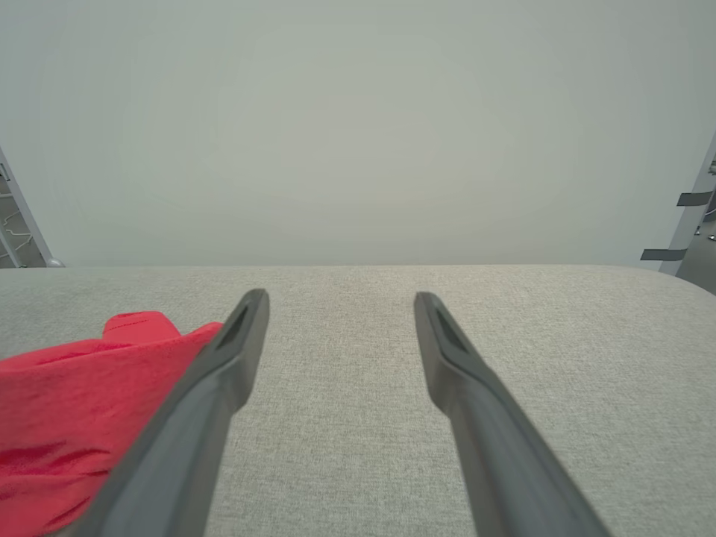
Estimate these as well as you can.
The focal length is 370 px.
**Question:** I wonder if the pale wall at pixel x=329, y=134 is further away from the camera than the red garment at pixel x=1, y=418.
**Answer:** Yes.

**Question:** What is the distance between the camera and point x=73, y=183 (inches)? Roughly is fine. Spell it out.
**Answer:** Twenty-five inches.

**Question:** Quick sanity check: point x=92, y=333 more than 6 inches out from the camera?
**Answer:** Yes.

**Question:** Depth of point x=540, y=111 minus depth of point x=124, y=412 (inches)? Roughly is fine. Spell it out.
**Answer:** Thirteen inches.

**Question:** what is distance of point x=295, y=315 to the camera
Measure in inches. Roughly is fine. Spell it out.
**Answer:** Thirteen inches.

